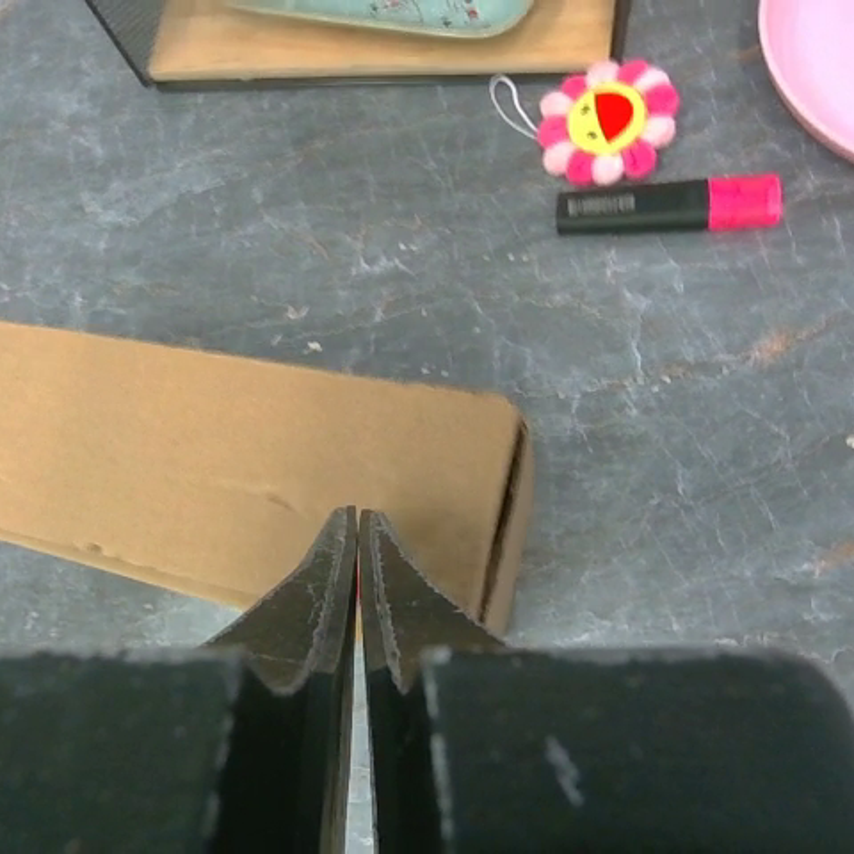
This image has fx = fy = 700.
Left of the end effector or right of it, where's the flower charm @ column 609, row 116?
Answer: Right.
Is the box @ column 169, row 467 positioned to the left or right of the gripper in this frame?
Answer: Left.
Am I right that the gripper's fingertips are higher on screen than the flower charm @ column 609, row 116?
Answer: No.
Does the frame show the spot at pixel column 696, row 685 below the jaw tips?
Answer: Yes.
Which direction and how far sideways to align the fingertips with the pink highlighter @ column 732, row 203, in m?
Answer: 0.18 m right.
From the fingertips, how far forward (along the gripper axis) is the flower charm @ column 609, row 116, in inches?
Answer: Roughly 11 in.
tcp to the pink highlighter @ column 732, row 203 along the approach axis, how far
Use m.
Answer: Roughly 0.22 m.
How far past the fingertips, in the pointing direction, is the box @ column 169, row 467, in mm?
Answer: Roughly 31 mm.
